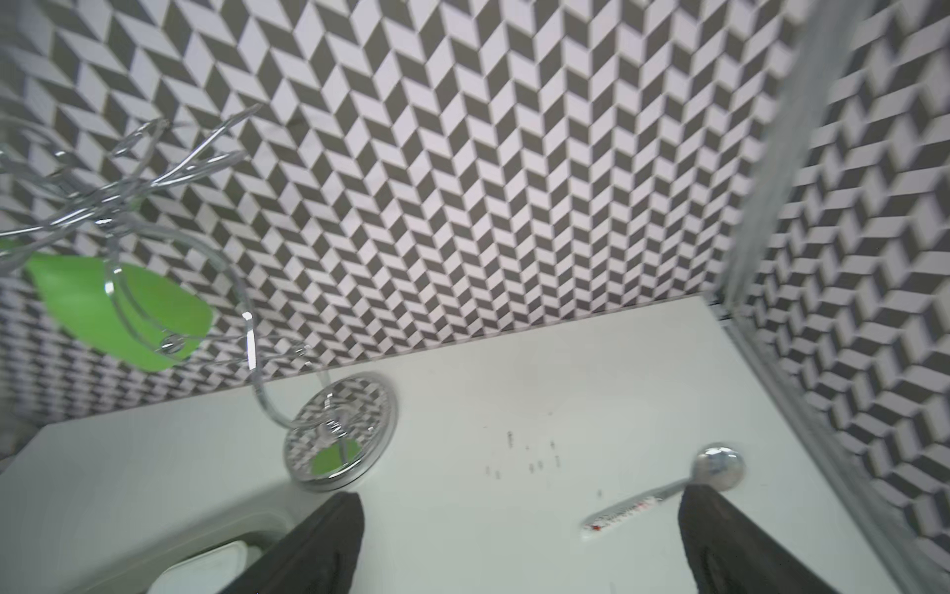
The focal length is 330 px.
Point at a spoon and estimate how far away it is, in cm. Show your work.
Position in the image: (718, 469)
Endpoints: (584, 535), (741, 456)
Size in pixels = √((741 − 584)² + (535 − 456)²) = 176 px
True size ≈ 18.5 cm
Distance = focal length × true size / size in pixels = 330 × 18.5 / 176 = 34.7 cm
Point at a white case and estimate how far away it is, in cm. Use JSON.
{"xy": [205, 568], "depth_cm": 31.7}
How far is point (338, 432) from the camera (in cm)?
43.0
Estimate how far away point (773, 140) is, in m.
0.382
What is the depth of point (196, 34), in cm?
28.6
